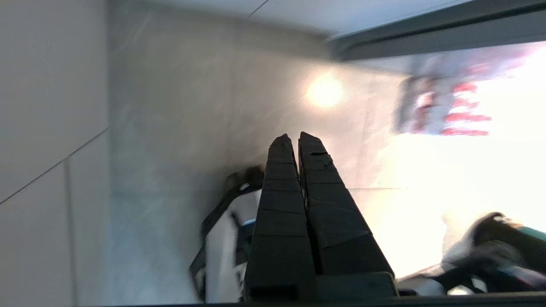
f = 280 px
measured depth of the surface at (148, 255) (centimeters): 103.3
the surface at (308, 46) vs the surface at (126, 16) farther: surface at (308, 46)
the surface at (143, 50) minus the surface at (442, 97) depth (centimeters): -25.5
